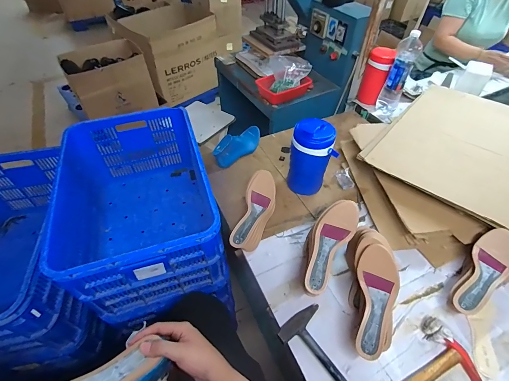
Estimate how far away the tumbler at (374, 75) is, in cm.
119.5
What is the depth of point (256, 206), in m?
0.809
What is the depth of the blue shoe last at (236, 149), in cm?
104.7
